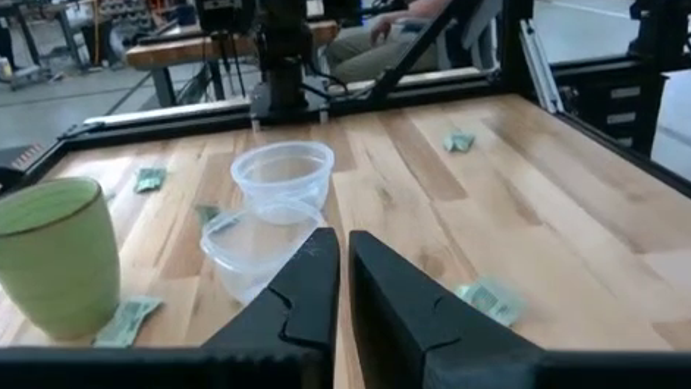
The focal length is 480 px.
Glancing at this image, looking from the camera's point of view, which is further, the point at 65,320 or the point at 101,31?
the point at 101,31

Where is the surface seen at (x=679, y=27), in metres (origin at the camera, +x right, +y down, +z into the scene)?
(0.523, -0.263, 0.775)

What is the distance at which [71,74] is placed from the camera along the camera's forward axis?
4.54m

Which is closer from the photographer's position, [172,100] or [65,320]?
[65,320]

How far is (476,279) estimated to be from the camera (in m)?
0.39

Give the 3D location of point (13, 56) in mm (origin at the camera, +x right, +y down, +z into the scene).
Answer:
(-3280, -1361, 4346)

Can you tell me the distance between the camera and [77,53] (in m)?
4.25

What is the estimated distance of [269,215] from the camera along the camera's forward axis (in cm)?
46.6

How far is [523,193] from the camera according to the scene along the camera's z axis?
1.662 ft

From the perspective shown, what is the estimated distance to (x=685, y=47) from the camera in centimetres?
79.3

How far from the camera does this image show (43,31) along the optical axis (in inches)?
173.94

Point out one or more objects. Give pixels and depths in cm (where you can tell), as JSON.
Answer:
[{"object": "table", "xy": [418, 231], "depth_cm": 45.9}, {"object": "bins", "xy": [282, 175]}]

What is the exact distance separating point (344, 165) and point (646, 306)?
351 mm

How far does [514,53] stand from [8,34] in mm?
4953

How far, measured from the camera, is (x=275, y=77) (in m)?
0.74

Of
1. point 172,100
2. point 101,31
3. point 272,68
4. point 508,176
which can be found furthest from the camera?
point 101,31

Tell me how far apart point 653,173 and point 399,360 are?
54.3 centimetres

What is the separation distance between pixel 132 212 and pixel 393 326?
545 millimetres
